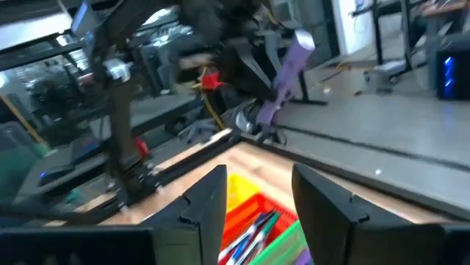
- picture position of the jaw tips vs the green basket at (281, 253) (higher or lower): Higher
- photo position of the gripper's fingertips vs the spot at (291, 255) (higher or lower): Higher
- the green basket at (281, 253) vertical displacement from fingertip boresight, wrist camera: Down by 229 millimeters
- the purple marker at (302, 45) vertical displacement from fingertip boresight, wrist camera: Up by 54 millimeters
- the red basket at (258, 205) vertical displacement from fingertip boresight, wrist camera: Down by 232 millimeters
